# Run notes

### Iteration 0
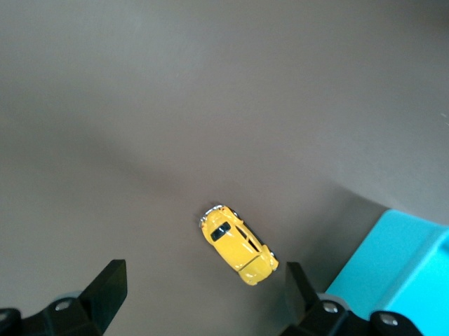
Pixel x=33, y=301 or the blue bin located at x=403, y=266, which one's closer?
blue bin located at x=403, y=266

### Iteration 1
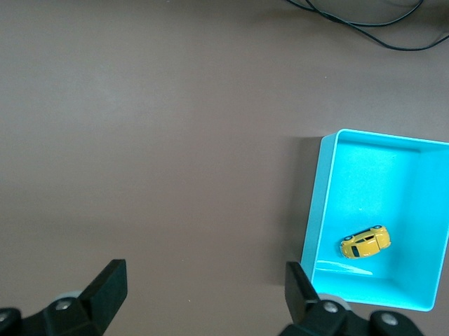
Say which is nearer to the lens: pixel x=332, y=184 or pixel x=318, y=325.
pixel x=318, y=325
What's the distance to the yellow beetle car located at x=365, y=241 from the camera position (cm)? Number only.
56.8
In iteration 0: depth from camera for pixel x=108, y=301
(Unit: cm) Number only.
12.7
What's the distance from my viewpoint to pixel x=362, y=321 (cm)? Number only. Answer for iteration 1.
10.3
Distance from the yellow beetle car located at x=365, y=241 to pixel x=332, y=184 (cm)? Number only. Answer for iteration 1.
13.7
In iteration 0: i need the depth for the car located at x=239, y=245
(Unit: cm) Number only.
30.8
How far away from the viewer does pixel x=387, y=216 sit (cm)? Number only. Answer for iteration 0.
30.5
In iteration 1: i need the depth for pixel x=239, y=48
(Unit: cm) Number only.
57.1
